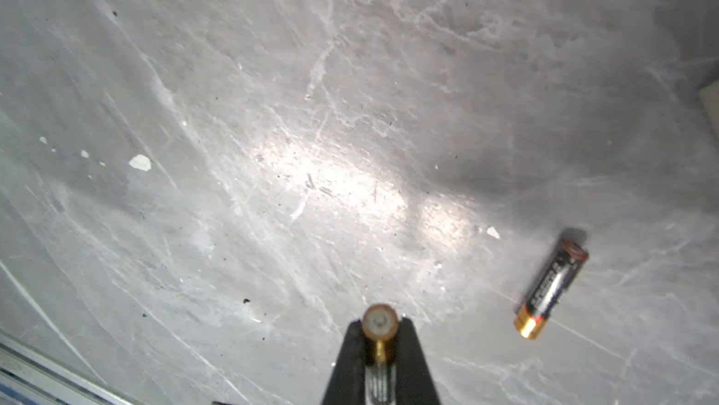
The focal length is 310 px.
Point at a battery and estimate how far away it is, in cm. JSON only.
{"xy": [570, 258], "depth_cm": 12.0}
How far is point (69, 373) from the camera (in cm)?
23.6
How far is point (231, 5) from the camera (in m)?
0.125
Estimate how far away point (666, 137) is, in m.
0.108
